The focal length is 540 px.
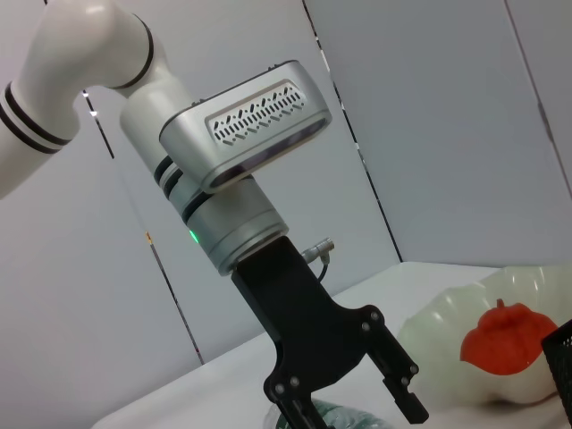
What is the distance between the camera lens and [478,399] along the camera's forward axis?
45.3 cm

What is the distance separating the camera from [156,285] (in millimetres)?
909

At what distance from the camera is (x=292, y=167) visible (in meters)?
0.980

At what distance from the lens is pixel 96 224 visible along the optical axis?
87.9 cm

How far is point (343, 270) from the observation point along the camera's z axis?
100.8cm

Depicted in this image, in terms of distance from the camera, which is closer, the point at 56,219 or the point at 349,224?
the point at 56,219

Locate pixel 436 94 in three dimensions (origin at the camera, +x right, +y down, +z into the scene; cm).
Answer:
(20.5, -17.3, 77.4)

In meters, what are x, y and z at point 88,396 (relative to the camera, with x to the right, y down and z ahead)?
(-0.322, 0.287, 0.866)

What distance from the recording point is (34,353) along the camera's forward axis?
0.844m

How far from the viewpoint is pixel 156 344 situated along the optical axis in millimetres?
906

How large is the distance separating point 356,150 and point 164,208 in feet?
1.213

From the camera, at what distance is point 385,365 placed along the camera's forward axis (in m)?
0.346

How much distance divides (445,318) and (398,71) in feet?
1.367

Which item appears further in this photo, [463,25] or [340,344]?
[463,25]

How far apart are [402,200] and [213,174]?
27.63 inches

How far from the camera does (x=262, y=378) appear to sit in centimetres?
74.3

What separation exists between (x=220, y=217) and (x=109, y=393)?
662mm

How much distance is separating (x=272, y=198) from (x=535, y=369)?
0.624 metres

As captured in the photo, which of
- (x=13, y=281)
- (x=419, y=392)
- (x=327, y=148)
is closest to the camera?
(x=419, y=392)

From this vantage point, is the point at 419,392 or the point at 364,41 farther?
the point at 364,41

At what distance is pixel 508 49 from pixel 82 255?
68.3 cm

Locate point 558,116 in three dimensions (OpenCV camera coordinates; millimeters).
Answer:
(298, -111, 612)

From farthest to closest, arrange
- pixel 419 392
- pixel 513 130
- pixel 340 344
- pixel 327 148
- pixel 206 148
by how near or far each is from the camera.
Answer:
pixel 327 148 > pixel 513 130 > pixel 419 392 > pixel 340 344 > pixel 206 148
